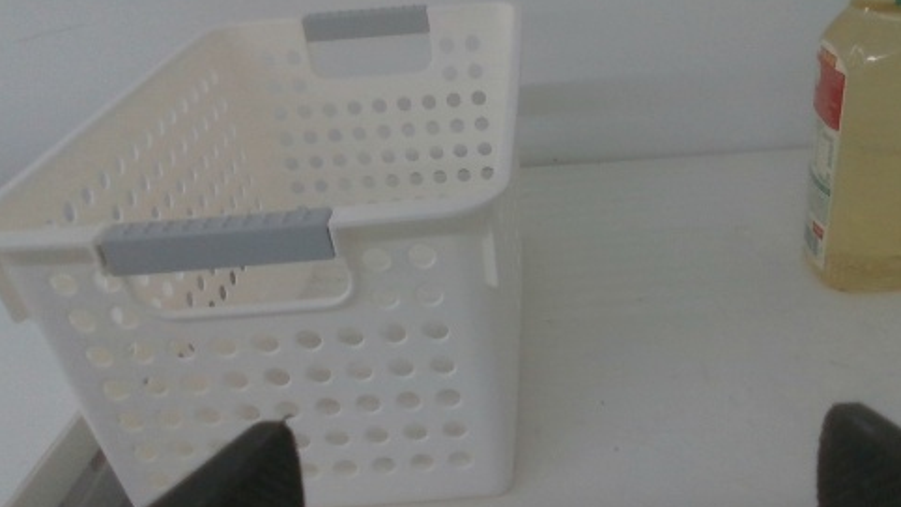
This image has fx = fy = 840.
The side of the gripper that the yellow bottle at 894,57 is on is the right.
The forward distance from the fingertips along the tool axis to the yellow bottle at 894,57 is 27.6 centimeters.
